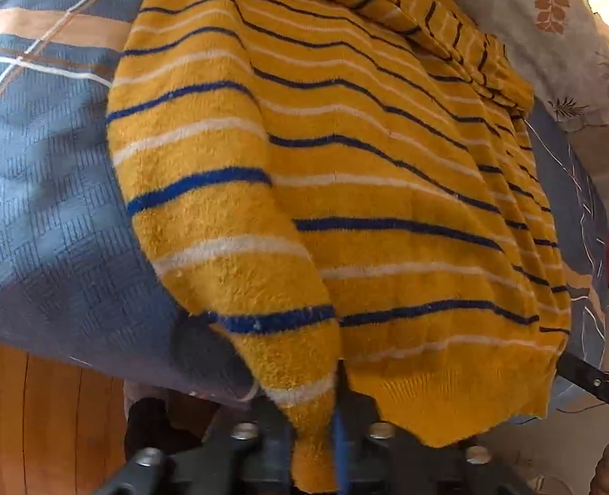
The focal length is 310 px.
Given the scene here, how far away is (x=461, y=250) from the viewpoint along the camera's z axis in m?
0.139

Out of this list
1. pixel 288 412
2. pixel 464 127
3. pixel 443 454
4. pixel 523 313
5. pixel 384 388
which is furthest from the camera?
pixel 464 127

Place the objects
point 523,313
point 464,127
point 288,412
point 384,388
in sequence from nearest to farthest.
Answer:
point 288,412, point 384,388, point 523,313, point 464,127

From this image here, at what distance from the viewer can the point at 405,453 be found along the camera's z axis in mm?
61

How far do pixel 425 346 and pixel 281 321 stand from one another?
68mm

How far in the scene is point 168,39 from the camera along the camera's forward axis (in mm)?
95

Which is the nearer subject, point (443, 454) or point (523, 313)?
point (443, 454)

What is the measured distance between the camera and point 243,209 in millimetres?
84

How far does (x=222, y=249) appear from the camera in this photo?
0.082m

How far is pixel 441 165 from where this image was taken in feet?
0.502

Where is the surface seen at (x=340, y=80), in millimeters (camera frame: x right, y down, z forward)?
(16, -78, 131)

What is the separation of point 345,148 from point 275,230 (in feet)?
0.179

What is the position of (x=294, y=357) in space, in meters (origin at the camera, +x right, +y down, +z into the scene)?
(-0.003, 0.031, 0.084)

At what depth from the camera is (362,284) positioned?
111 millimetres

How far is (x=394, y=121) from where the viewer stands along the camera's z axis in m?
0.147

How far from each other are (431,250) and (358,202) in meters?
0.041

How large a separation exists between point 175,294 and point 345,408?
0.062 metres

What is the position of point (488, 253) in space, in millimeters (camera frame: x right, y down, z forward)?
(96, 1, 145)

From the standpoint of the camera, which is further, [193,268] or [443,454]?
[193,268]

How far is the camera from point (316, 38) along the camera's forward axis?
135mm

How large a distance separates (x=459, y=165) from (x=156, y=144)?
15.2cm

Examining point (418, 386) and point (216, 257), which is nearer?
point (216, 257)
